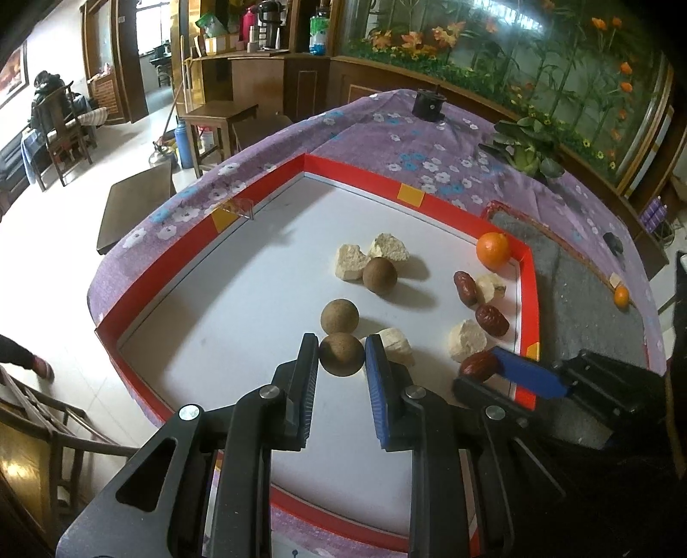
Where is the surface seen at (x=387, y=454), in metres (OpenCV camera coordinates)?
(0.026, 0.096, 0.121)

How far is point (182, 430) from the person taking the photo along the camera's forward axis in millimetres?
56

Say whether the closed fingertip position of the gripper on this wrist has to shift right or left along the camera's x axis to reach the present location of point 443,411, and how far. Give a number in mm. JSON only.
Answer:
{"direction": "right", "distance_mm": 31}

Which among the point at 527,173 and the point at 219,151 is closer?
the point at 527,173

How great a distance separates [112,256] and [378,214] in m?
0.260

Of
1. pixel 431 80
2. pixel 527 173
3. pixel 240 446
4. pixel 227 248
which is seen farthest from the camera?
pixel 431 80

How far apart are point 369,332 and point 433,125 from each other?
1.598ft

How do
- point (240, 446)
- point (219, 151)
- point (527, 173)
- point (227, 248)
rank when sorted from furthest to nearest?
point (219, 151) → point (527, 173) → point (227, 248) → point (240, 446)

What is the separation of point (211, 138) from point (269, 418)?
192.8 cm

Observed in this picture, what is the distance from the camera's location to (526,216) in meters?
0.287

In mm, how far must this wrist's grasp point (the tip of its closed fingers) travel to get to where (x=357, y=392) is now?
33

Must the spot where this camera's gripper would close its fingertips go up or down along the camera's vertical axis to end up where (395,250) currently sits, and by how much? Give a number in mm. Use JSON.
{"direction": "up", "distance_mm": 57}

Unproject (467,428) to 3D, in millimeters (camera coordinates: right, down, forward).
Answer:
(38, 44, 63)

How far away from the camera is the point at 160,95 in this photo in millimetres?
2320

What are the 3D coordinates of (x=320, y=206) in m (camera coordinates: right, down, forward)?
(-0.019, -0.070, 0.244)

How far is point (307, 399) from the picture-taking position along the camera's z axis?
0.079 meters

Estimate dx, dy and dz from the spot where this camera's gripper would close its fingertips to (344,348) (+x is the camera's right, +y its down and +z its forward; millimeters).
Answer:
(2, -4, -14)

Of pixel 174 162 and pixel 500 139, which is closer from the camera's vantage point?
pixel 500 139

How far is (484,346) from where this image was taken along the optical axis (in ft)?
0.505

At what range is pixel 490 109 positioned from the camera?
0.928 m

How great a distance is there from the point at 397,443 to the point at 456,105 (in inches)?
55.98

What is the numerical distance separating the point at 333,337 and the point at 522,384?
0.384 ft

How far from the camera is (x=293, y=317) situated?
0.168m

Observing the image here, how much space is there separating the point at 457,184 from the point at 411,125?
196 mm

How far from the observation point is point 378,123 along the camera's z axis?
0.408m

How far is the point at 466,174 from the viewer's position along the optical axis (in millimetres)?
342

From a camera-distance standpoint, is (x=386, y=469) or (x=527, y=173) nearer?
(x=386, y=469)
